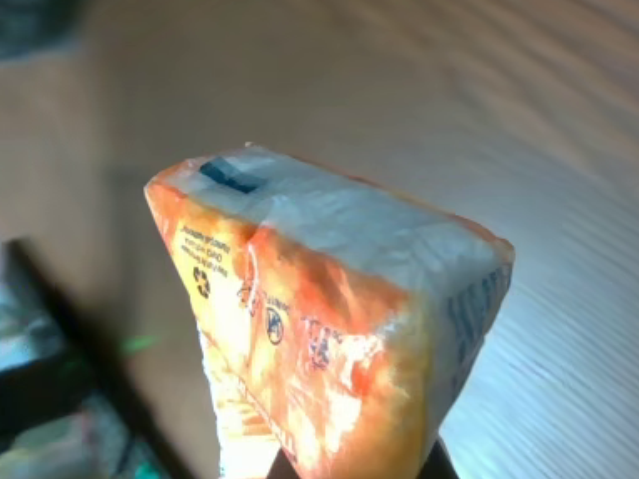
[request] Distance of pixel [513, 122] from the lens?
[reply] 10.3 inches.
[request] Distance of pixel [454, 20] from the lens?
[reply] 10.8 inches.
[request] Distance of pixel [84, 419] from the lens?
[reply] 21.0 inches.
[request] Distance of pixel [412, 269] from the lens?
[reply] 2.6 inches.
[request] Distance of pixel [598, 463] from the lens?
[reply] 9.8 inches.
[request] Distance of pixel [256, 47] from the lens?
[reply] 14.5 inches.
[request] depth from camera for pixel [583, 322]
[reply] 9.8 inches.
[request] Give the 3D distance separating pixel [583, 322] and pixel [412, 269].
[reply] 8.6 inches.
